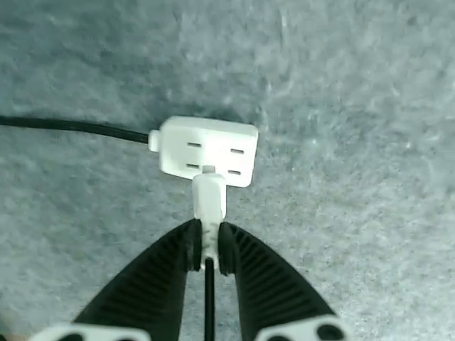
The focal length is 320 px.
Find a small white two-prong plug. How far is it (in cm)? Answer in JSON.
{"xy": [210, 198], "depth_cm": 13.2}
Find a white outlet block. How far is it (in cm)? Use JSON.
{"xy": [208, 147], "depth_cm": 16.3}
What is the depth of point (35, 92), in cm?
17.0
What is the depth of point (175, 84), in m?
0.168
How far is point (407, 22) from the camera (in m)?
0.157
